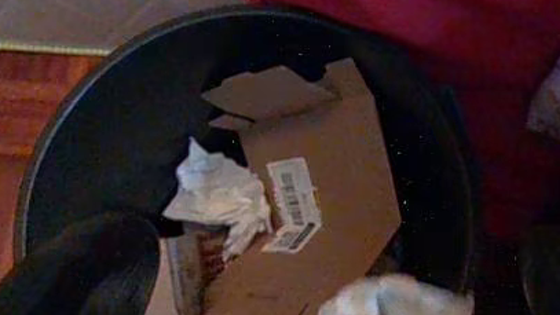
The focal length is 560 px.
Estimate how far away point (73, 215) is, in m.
0.366
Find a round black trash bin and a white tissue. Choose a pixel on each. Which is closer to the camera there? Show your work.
Round black trash bin: pixel (125, 161), depth ≈ 40.4 cm
White tissue: pixel (220, 193), depth ≈ 46.5 cm
Comparison: 40.4 < 46.5
Answer: round black trash bin
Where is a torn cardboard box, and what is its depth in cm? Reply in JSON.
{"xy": [313, 142], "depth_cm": 42.4}
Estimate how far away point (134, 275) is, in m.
0.087
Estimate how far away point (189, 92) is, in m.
0.404
